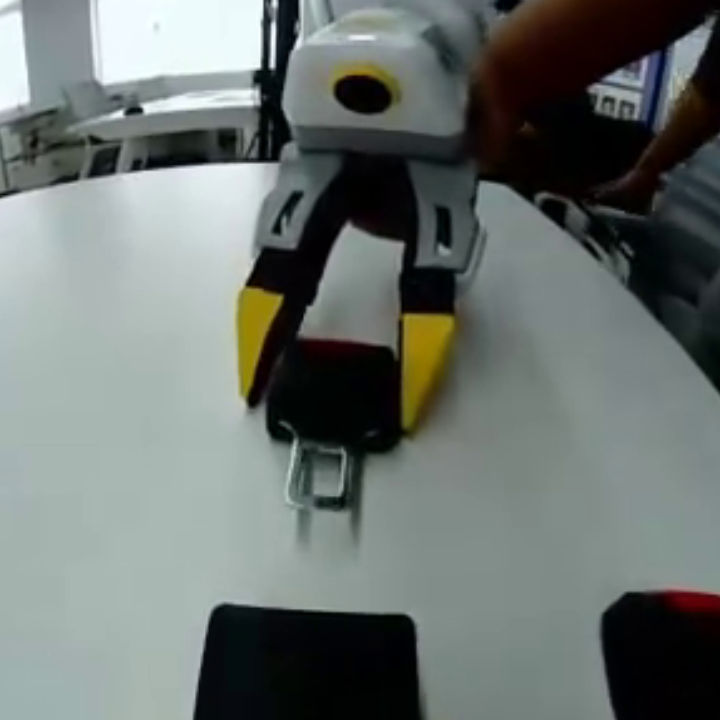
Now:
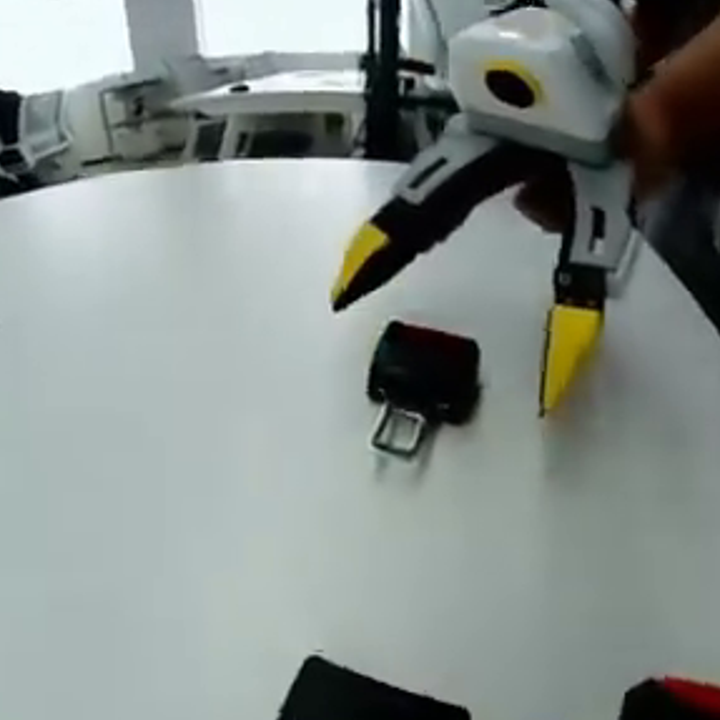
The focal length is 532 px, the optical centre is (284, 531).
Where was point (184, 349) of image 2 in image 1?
[83, 346]
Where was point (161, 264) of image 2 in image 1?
[56, 273]
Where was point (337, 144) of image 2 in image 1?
[231, 157]
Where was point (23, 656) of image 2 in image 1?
out of view
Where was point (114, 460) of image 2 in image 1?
[16, 457]
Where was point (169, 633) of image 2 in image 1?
[88, 623]
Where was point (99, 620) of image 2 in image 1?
[12, 620]
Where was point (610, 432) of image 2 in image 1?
[527, 381]
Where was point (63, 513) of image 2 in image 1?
out of view
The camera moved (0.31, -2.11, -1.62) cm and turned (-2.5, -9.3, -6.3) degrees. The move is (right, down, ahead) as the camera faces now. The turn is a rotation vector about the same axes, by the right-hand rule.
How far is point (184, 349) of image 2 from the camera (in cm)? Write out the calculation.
In image 1: (83, 346)
Lens distortion: too large to triangulate
Depth ≈ 32.0 cm
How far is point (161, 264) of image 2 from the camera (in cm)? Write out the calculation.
In image 1: (56, 273)
Lens distortion: too large to triangulate
Depth ≈ 42.4 cm
